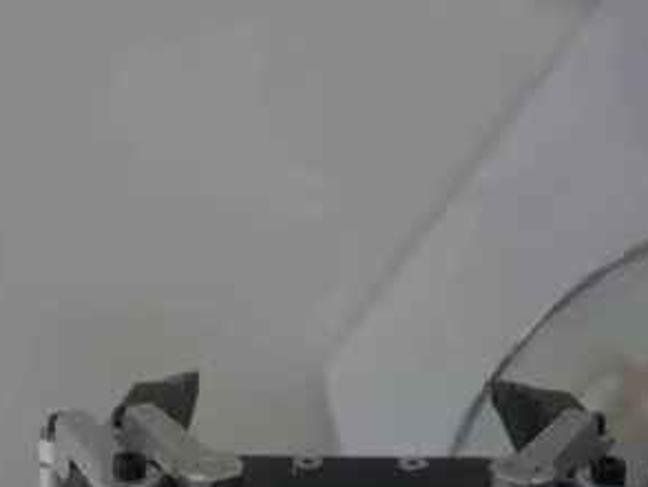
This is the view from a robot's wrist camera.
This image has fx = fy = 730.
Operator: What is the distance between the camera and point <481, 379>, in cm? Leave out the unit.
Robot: 45.4
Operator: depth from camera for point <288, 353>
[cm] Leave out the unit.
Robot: 70.3
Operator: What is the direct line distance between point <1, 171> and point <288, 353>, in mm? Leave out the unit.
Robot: 308
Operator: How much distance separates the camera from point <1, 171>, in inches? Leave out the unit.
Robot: 24.5
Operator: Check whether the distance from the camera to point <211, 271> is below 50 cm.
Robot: no
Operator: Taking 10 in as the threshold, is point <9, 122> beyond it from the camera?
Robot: yes
